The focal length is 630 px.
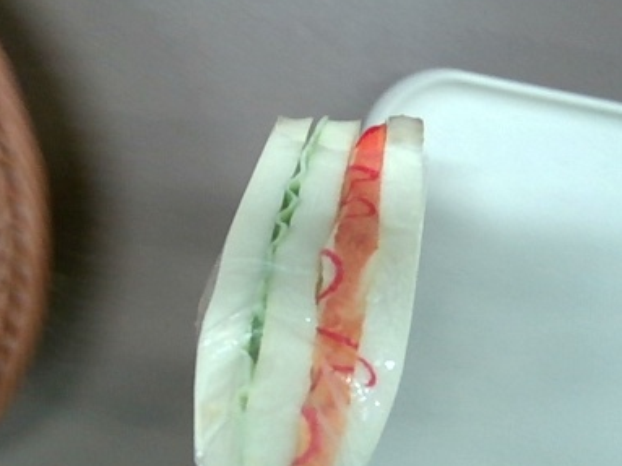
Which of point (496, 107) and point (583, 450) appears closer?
point (496, 107)

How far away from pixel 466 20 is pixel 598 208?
0.10m

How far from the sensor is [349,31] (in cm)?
27.3

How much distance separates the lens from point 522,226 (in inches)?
11.00

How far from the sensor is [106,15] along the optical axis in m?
0.28

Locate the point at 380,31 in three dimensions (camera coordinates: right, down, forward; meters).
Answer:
(0.030, -0.084, 0.272)

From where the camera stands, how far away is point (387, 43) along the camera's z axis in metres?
0.27

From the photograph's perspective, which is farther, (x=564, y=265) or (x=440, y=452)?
(x=440, y=452)

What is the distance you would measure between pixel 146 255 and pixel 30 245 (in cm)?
6.4

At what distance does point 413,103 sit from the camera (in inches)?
10.73

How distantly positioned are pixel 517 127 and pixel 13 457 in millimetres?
303

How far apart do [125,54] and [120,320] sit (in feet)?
0.41

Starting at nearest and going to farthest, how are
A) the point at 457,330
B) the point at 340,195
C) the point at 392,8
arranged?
the point at 340,195, the point at 392,8, the point at 457,330

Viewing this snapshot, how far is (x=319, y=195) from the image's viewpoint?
17.3 centimetres

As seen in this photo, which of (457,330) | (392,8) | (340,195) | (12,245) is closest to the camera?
(340,195)

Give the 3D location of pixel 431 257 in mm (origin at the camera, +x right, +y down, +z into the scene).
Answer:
(55, 11, 287)

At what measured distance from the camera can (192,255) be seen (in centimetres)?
29.9

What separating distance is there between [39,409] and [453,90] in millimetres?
258

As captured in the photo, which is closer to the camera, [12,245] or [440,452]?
[12,245]

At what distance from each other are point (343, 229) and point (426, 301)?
142mm

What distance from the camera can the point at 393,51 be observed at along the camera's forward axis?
27.3cm

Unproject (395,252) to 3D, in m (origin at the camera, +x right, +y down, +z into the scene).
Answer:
(0.021, 0.005, 0.156)

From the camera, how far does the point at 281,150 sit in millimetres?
190
